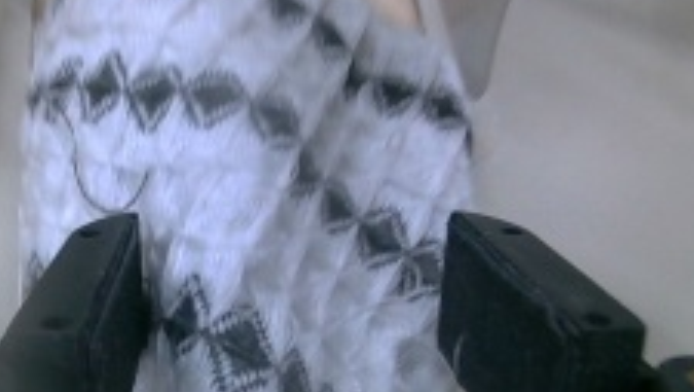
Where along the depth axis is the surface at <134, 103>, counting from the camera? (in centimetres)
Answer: 10.8
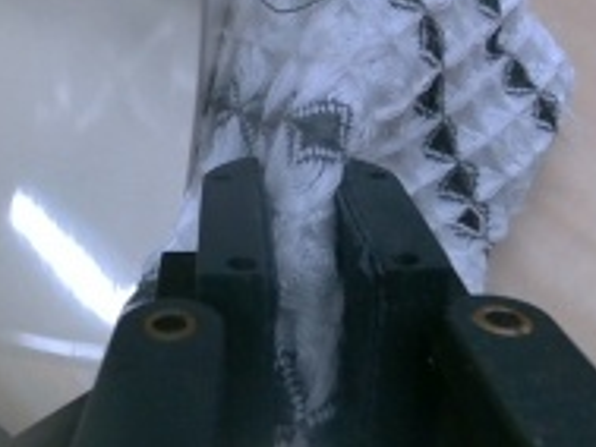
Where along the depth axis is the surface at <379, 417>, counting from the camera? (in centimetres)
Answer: 8.0
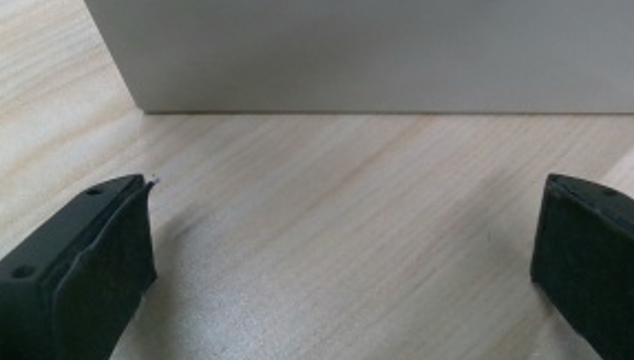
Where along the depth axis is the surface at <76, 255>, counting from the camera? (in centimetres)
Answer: 6.5
